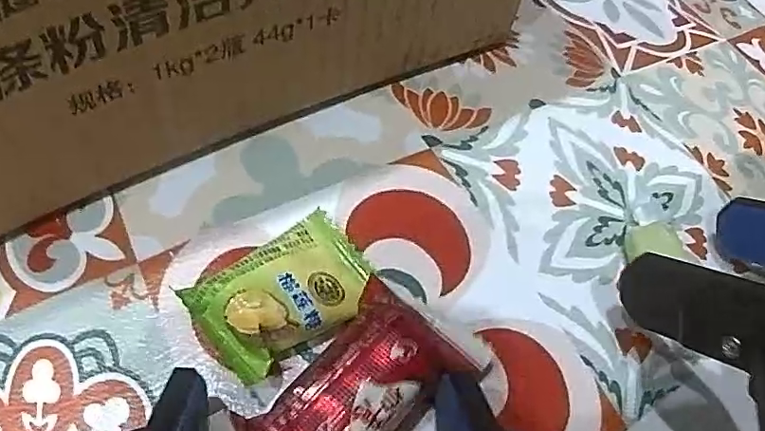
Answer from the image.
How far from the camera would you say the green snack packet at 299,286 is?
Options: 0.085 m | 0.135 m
0.135 m
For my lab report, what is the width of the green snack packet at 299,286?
0.025 m.
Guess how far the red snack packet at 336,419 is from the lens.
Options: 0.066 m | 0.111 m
0.111 m
